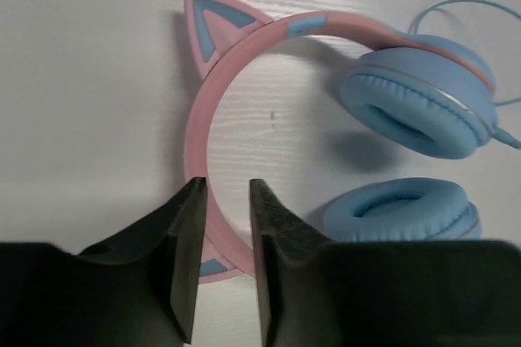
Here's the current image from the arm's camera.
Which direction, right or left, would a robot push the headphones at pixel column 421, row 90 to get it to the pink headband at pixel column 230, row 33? left
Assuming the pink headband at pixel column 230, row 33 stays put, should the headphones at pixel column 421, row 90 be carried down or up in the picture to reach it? up
